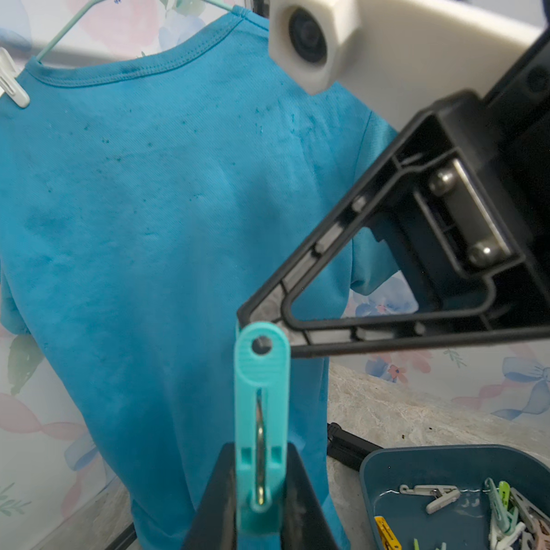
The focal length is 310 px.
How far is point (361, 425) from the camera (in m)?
0.586
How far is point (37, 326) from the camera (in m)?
0.323
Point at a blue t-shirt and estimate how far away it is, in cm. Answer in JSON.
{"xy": [169, 167], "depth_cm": 28.5}
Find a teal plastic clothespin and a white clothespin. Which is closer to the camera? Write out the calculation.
Teal plastic clothespin: pixel (261, 342), depth ≈ 7.6 cm
White clothespin: pixel (16, 92), depth ≈ 29.0 cm
Depths: 7.6 < 29.0
Closer to the camera: teal plastic clothespin
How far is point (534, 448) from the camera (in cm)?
50.4
